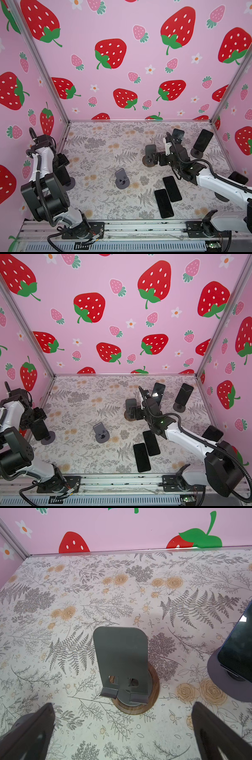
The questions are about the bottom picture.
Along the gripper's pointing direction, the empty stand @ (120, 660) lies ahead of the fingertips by 8.3 cm.
